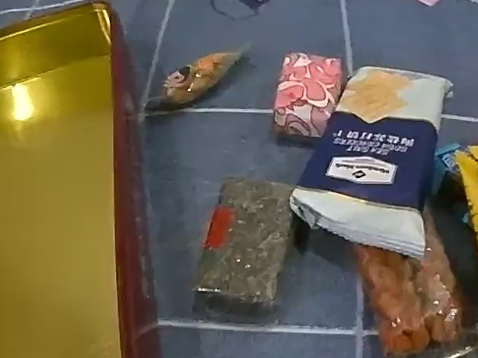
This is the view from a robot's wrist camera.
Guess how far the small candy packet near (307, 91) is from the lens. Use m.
0.240 meters.
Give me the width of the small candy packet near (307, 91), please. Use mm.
32 millimeters.
